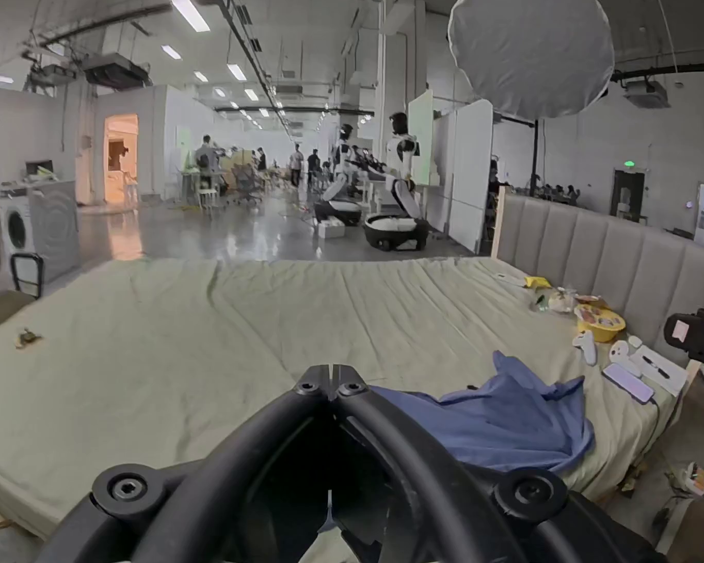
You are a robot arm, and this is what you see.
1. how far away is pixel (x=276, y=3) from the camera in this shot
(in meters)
4.65 meters
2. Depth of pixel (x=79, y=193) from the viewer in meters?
4.71 meters
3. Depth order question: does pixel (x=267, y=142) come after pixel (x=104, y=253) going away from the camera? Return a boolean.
true
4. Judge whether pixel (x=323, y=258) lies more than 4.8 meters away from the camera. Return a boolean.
false
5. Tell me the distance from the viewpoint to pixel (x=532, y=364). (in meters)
0.64 meters
